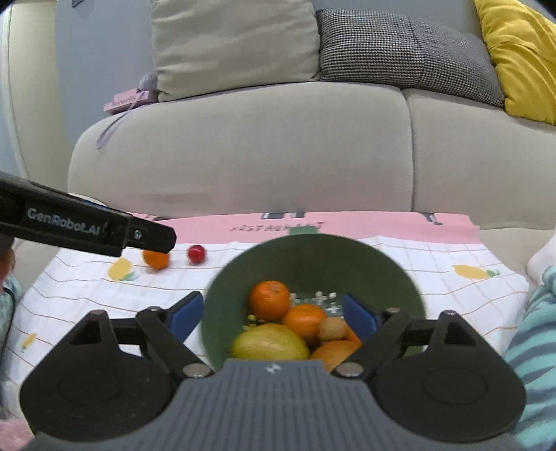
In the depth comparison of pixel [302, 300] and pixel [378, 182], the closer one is pixel [302, 300].
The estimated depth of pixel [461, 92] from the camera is 423 mm.
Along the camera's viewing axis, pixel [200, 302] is 123 mm out.
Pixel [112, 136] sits 571 mm from the camera.
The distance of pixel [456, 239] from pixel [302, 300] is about 307 mm.
